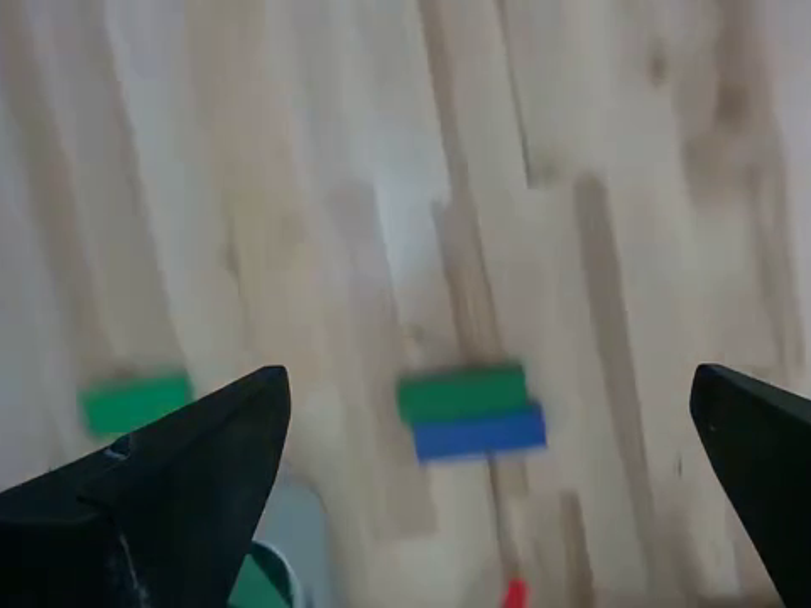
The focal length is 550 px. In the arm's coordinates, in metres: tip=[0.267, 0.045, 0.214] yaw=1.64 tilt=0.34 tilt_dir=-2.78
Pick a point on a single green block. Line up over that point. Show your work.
Single green block: at (136, 406)
Where the gripper would land: (506, 318)
Error right in the picture ≈ -0.215 m
Error up in the picture ≈ -0.053 m
Picture right, in the arm's axes = (cos(yaw), sin(yaw)) = (cos(1.64), sin(1.64)) = (-0.069, 0.998)
Picture up, in the arm's axes = (-sin(yaw), cos(yaw)) = (-0.998, -0.069)
Move = error right · picture right + error up · picture up = -0.215 · (-0.069, 0.998) + (-0.053) · (-0.998, -0.069) = (0.068, -0.211) m
Target = tip + move = (0.267, 0.045) + (0.068, -0.211) = (0.335, -0.166) m
Distance to move = √(0.068² + (-0.211)²) = 0.222 m
Lined up to begin with (within 0.02 m)? 0.222 ≥ 0.02, so no
